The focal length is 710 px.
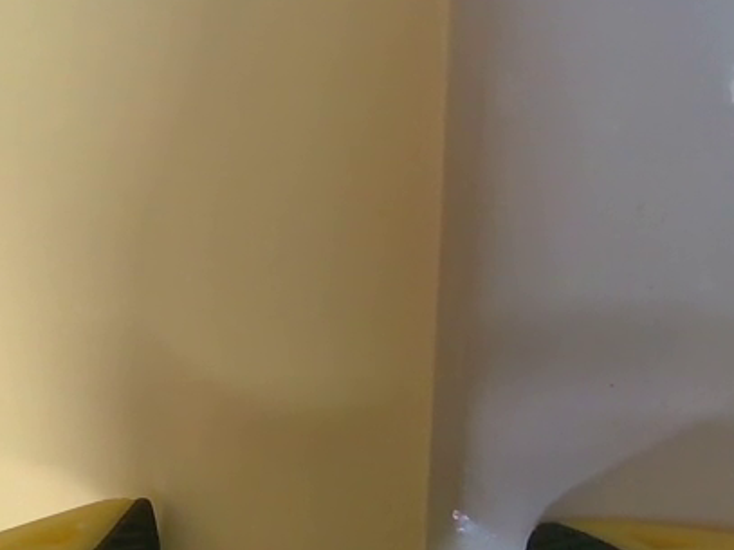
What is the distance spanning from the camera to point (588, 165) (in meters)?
0.068

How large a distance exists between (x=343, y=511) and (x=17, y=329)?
0.156 ft

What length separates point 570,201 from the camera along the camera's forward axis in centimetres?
6.9

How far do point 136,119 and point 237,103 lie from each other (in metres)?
0.012

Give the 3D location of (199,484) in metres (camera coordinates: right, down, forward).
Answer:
(-0.021, 0.027, 0.090)

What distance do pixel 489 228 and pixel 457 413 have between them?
2.1cm

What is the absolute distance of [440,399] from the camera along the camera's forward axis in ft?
0.254

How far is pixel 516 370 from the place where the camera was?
7.6cm

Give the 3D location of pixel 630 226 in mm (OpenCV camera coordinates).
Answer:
(25, -5, 69)

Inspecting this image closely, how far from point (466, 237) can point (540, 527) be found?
0.035 m

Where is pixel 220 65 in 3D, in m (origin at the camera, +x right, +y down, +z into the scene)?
(-0.015, -0.022, 0.073)

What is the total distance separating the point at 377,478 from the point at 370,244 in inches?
1.10

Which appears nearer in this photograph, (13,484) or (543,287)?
(543,287)

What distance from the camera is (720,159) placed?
65 millimetres

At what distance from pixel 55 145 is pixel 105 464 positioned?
0.042 meters

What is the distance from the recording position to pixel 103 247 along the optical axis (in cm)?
8.3

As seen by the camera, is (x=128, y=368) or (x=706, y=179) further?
(x=128, y=368)

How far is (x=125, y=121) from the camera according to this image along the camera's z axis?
0.078m

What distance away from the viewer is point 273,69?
7.2cm

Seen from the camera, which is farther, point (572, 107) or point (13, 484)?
point (13, 484)

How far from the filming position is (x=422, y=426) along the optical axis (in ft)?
0.259
